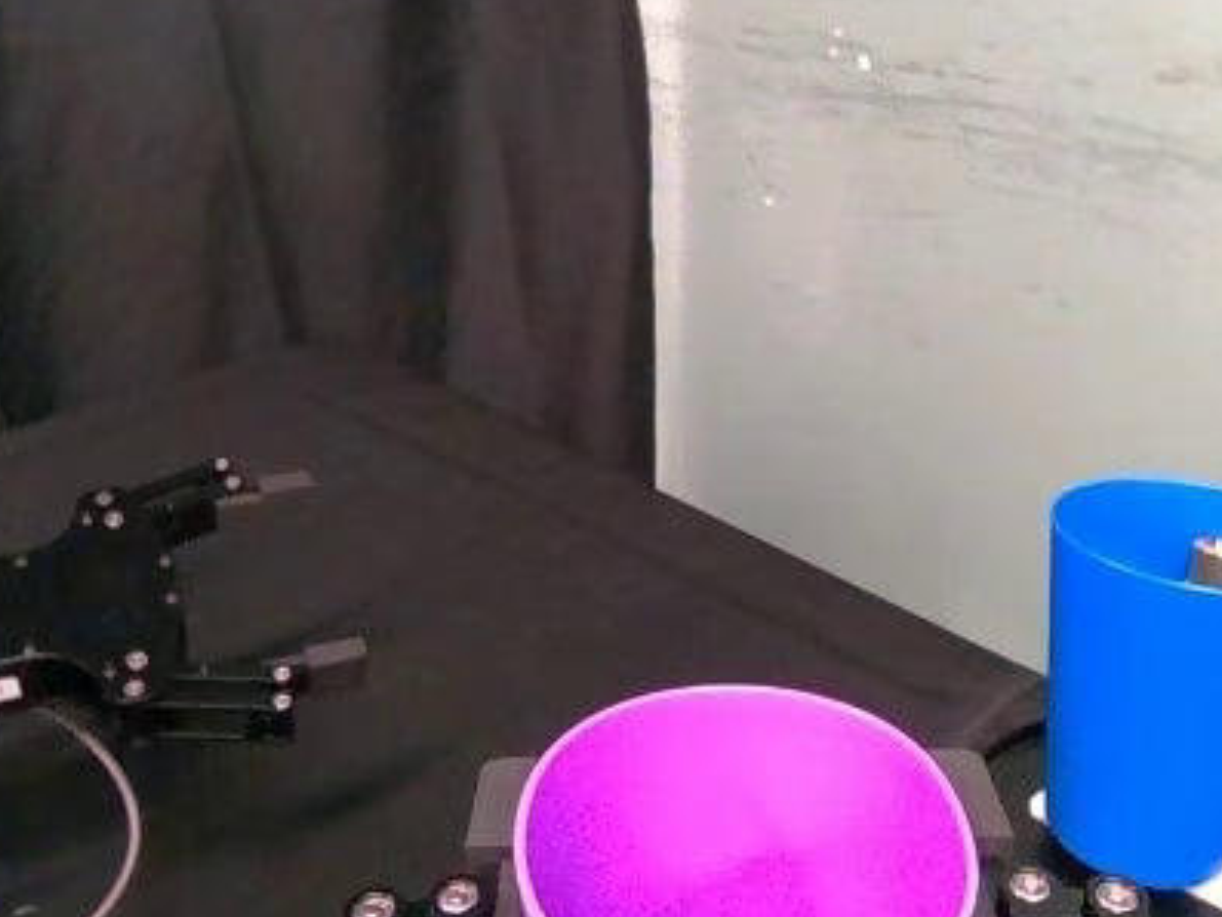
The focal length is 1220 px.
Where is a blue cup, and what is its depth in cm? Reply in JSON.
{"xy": [1174, 675], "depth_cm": 25.6}
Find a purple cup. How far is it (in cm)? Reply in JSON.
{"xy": [749, 866], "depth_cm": 16.6}
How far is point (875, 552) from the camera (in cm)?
97.8
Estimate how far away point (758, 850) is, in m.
0.165
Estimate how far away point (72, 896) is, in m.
0.421
